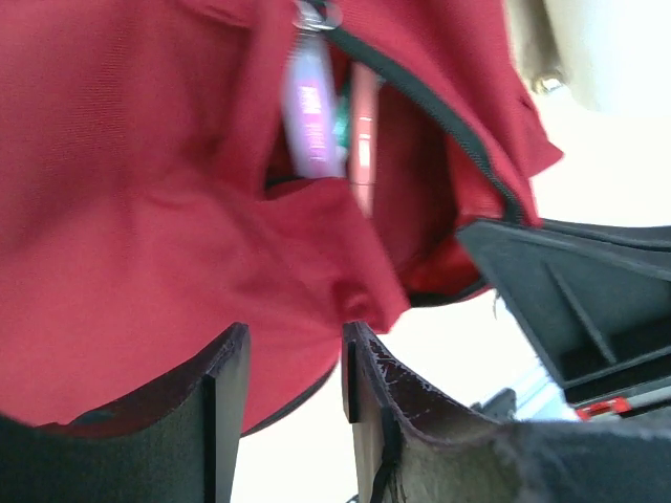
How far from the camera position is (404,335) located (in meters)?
0.46

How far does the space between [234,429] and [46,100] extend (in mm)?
128

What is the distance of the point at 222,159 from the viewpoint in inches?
7.55

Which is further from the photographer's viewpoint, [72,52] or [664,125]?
[664,125]

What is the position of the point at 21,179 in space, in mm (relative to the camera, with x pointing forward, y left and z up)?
(159, 114, 26)

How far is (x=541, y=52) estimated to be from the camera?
52.4 centimetres

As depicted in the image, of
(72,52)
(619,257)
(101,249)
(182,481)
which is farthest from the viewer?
(101,249)

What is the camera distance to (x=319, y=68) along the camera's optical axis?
194 millimetres

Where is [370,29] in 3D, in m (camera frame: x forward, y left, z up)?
(0.169, -0.013, 0.083)

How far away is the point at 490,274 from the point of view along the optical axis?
191 millimetres

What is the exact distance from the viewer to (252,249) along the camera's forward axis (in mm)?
249

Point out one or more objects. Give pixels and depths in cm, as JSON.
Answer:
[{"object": "purple-white pen", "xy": [314, 104], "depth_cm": 20.0}, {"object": "red cloth", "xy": [31, 210], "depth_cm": 16.9}]

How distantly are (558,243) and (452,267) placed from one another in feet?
0.20

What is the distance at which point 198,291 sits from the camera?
9.62 inches

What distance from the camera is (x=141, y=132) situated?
7.33 inches

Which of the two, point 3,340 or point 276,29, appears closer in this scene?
point 276,29

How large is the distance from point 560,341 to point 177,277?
186mm

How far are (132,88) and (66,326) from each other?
113 mm
